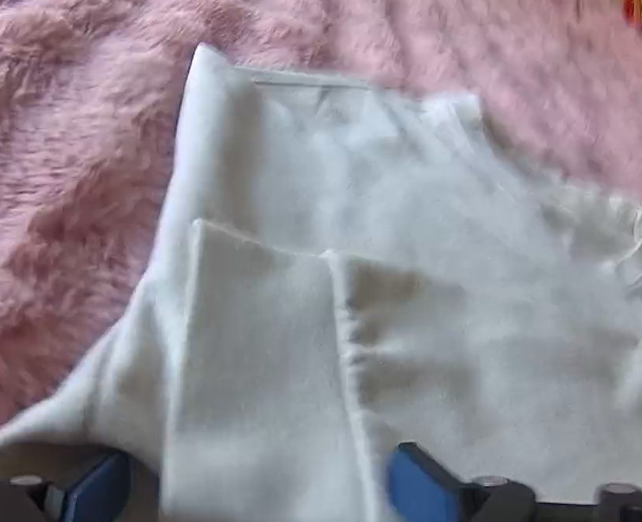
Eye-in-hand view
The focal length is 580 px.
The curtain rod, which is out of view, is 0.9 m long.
**Question:** Distance, the spot at (196, 67) to the spot at (564, 165)?
**Answer:** 29.9 cm

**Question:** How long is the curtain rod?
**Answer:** 0.9 m

**Question:** How far does the spot at (34, 231) sit from the spot at (365, 360)?
**Answer:** 12.1 cm

**Question:** How far from the spot at (344, 427) is the pale grey-white small shirt at (412, 271)?
**Answer:** 8.7 cm

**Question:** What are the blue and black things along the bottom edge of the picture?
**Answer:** The gripper's fingers

**Question:** Along the viewing direction, how far away is the spot at (34, 231)?
**Answer:** 18.0 cm

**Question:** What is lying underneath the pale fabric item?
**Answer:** A fluffy pink blanket or rug

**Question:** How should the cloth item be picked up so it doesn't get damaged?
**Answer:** Pinch it gently and lift slowly

